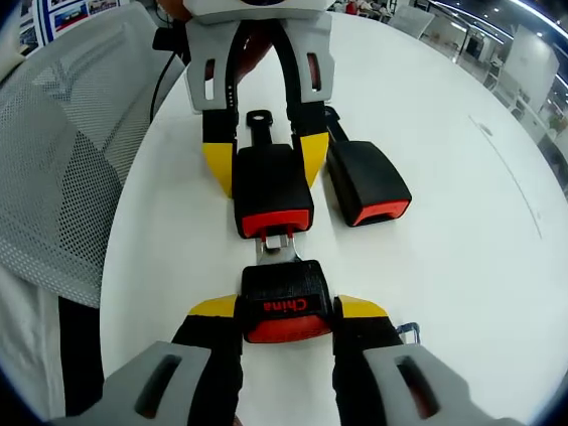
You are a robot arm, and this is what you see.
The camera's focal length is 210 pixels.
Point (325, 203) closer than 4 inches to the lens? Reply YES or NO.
NO

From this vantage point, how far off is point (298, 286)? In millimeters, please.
115 millimeters

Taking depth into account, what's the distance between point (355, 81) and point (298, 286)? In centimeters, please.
33.3 centimeters

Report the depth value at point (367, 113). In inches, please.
9.7 inches

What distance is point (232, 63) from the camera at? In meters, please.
0.103 meters

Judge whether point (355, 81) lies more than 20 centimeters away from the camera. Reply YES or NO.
YES

